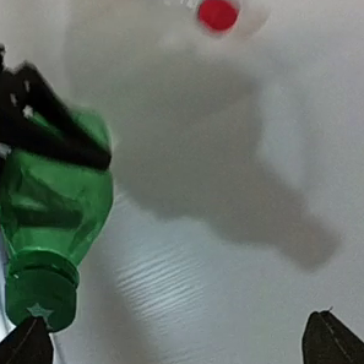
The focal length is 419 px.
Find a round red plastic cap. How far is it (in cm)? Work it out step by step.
Position in the image: (218, 12)
Edge pixels: (202, 2), (233, 25)
Span in pixels = √((233 − 202)² + (25 − 2)²) = 39 px
Physical span ≈ 3.0 cm
Depth = focal length × physical span ÷ span in pixels = 419 × 3.0 ÷ 39 = 32.2 cm
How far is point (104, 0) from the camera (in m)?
0.420
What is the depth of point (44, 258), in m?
0.158
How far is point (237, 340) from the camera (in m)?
0.274
